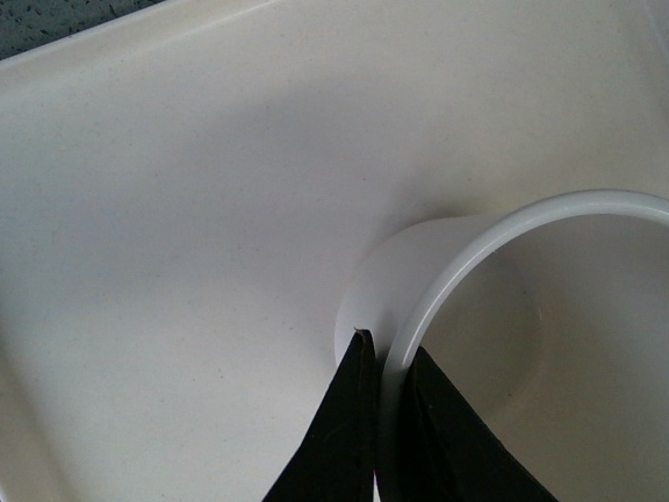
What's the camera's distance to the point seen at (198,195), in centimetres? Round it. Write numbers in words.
seventeen centimetres

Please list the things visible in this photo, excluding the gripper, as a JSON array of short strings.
["white cup", "off-white tray", "dark speckled surface"]

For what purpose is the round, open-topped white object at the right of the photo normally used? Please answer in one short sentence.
It is normally used for holding a drink.

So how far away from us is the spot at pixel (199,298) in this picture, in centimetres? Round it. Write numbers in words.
seventeen centimetres

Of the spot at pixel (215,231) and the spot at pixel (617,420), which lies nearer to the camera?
the spot at pixel (617,420)

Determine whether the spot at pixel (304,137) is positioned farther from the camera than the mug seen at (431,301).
yes

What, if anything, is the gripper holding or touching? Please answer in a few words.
The rim of a white cup.

